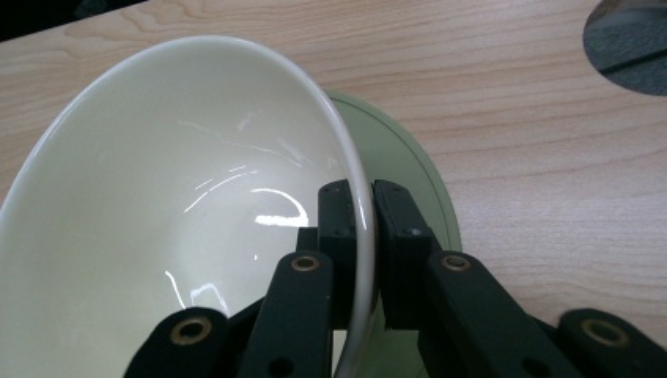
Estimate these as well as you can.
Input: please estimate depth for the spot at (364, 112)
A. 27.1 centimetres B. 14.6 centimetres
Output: B.
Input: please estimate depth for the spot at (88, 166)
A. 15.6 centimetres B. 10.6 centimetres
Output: B.
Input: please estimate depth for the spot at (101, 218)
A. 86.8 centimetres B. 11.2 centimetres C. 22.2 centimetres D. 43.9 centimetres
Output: B.
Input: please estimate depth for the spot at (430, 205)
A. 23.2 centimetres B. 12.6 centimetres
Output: B.
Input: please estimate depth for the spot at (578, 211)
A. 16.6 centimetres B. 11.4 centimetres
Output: B.
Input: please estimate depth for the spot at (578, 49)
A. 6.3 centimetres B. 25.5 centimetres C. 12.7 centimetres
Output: C.
